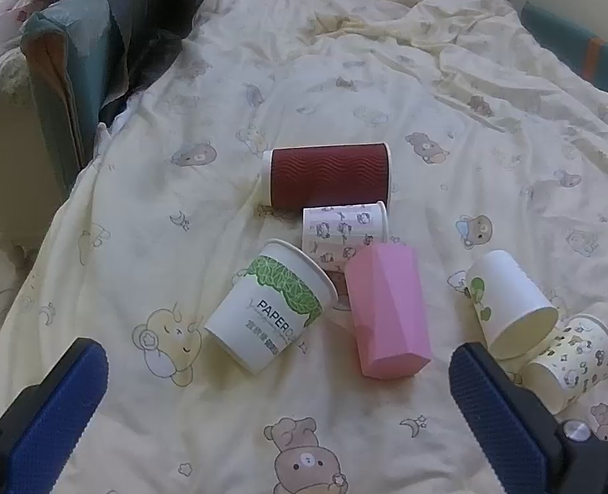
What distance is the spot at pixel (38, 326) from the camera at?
From the viewpoint of this photo, the spot at pixel (38, 326) is 24.5 cm away.
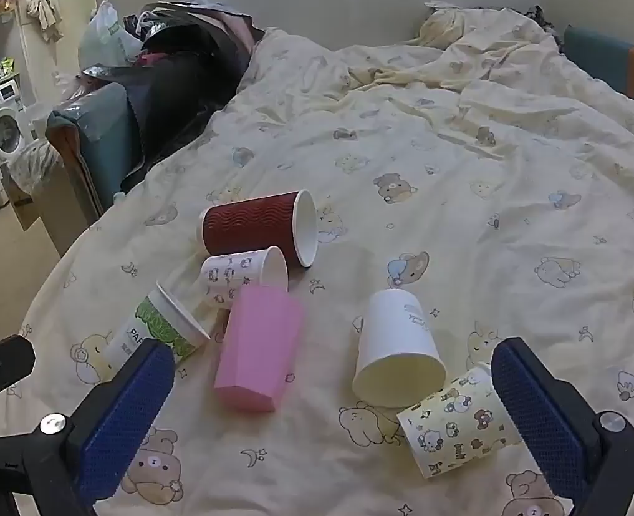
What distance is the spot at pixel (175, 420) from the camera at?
From the viewpoint of this photo, the spot at pixel (175, 420) is 29.6 cm away.
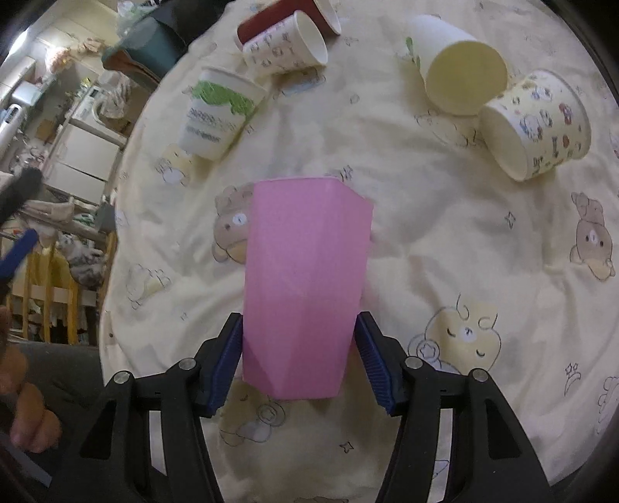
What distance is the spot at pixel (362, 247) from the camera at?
From the viewpoint of this photo, the spot at pixel (362, 247) is 10.6 cm away.
